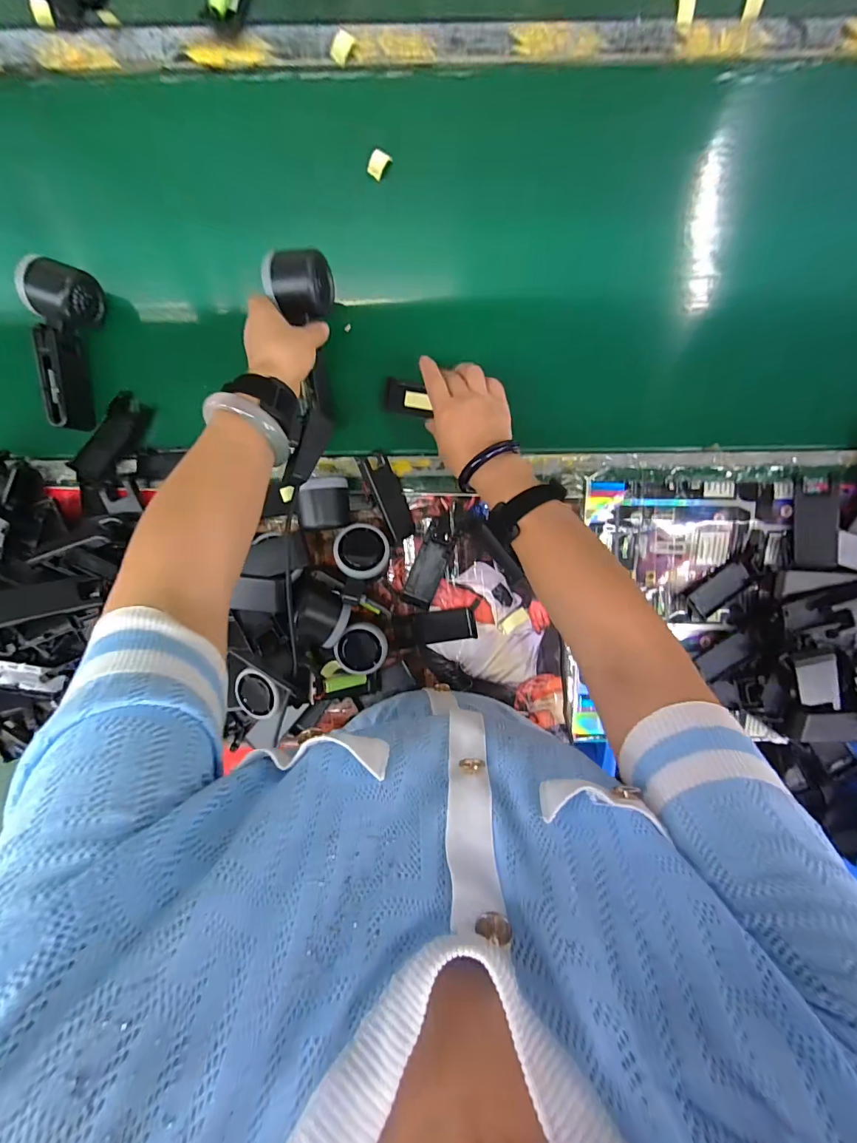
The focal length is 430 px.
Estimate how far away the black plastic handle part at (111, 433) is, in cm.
49.3
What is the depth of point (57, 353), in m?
0.43
